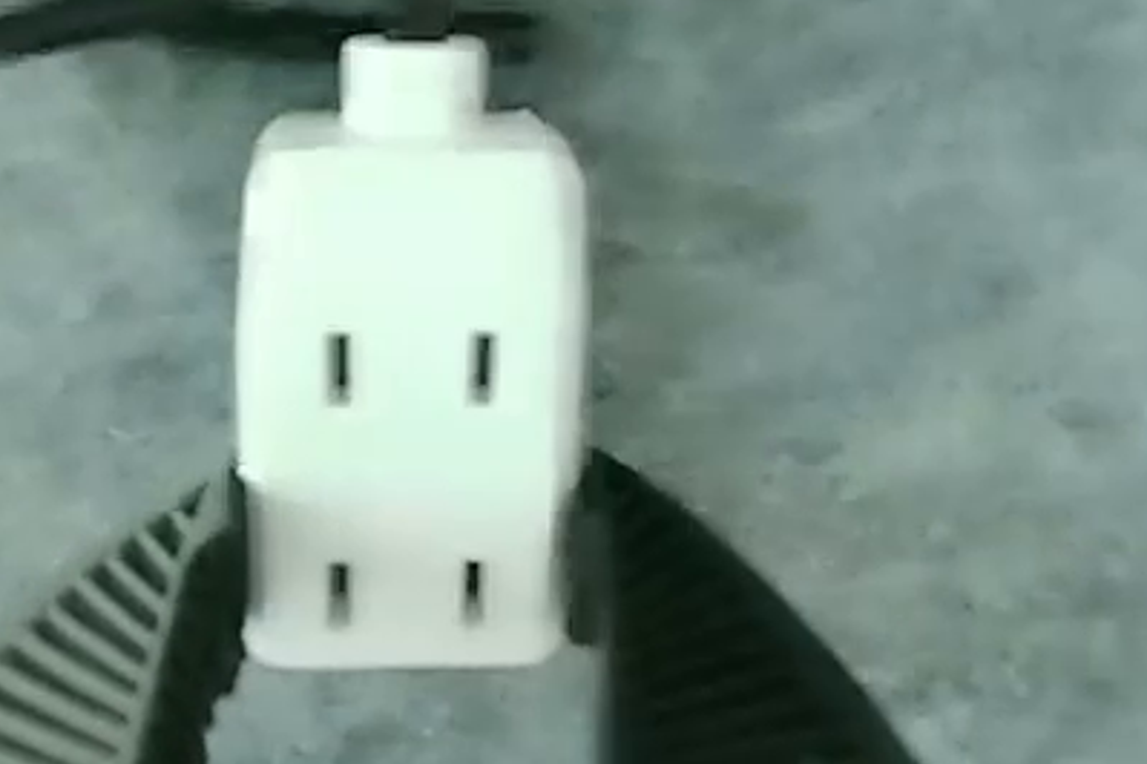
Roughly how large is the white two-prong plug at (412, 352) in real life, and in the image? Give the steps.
True size ≈ 5.1 cm
Endpoints: (412, 44), (412, 664)
Size in the image = 664 − 44 = 620 px
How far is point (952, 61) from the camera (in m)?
0.127
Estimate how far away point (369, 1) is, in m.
0.122
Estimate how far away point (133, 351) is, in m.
0.131
